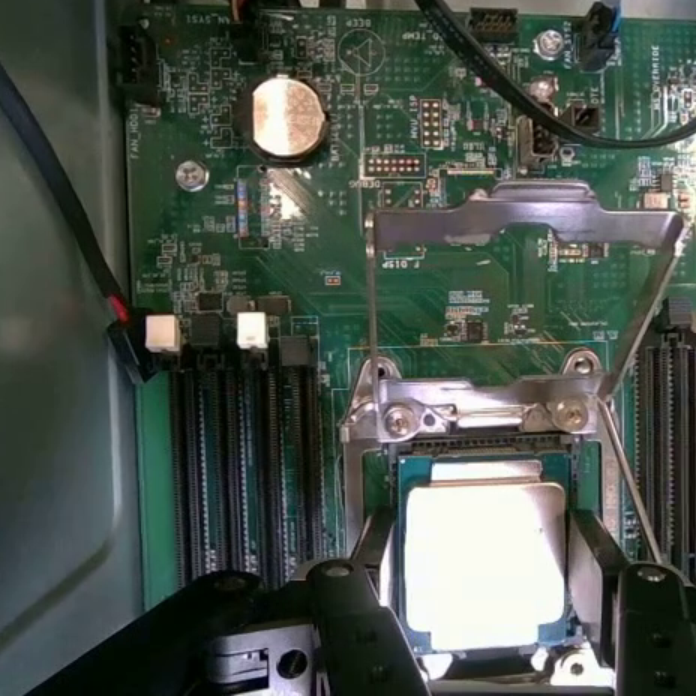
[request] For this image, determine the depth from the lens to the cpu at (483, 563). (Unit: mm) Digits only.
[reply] 140
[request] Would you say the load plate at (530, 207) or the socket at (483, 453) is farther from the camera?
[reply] socket
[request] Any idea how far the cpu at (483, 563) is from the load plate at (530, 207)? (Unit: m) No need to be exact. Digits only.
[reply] 0.08
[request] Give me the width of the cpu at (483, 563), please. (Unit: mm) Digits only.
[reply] 39
